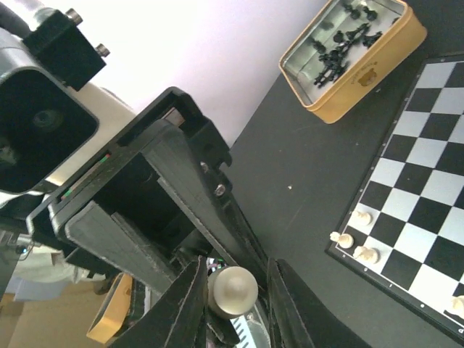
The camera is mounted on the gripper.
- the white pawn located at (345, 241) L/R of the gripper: right
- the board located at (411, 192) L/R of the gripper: right
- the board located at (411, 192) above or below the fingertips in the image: above
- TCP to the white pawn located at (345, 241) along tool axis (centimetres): 20.4
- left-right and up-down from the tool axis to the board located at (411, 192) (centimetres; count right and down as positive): (19.4, 8.1)
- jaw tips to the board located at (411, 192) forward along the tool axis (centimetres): 20.2
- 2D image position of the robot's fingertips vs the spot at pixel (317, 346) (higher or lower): higher
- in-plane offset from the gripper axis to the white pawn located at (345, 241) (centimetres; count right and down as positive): (13.4, 15.0)
